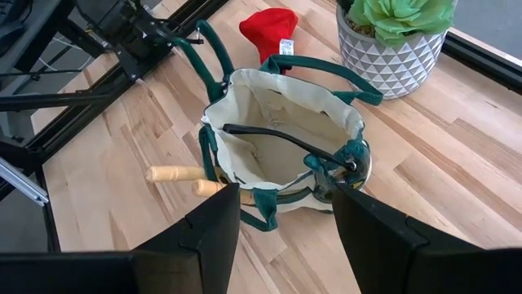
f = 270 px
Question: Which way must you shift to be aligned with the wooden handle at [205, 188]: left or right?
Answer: Should be left.

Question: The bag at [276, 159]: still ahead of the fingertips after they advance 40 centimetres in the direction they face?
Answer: No.

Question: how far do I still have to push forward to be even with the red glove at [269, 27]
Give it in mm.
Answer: The red glove at [269, 27] is 393 millimetres ahead.

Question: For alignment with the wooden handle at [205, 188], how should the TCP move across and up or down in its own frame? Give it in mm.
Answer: Move 66 millimetres to the left and 64 millimetres down.

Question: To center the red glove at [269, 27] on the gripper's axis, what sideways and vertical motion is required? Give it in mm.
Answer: The sideways and vertical offset from the gripper's axis to the red glove at [269, 27] is 6 millimetres to the left and 88 millimetres up.

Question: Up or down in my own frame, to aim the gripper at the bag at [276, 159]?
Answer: In the tool frame, the vertical direction toward the bag at [276, 159] is down.

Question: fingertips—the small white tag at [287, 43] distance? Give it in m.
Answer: Distance is 0.361 metres.

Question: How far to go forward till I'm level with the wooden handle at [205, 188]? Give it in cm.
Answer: Roughly 11.6 centimetres.

